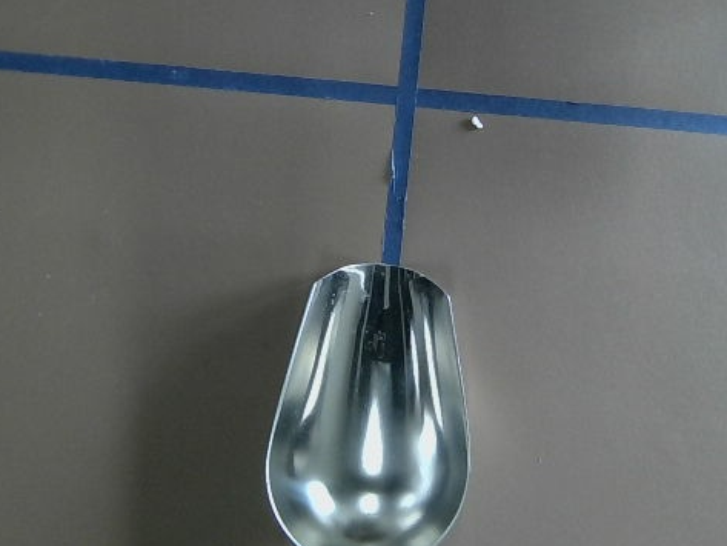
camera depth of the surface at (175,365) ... 39cm
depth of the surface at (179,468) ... 39cm
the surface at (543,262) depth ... 37cm
